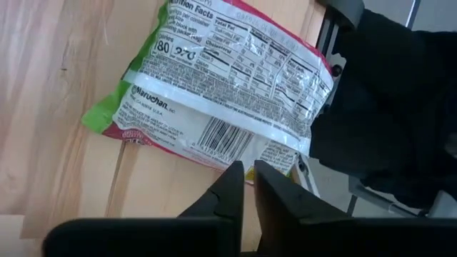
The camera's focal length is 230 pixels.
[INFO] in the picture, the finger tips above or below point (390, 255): Above
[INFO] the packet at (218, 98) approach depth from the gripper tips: 3.4 cm
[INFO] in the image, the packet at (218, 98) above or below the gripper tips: Above
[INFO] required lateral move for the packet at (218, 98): Left
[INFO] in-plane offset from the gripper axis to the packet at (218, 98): Left: 1.7 cm, up: 2.7 cm
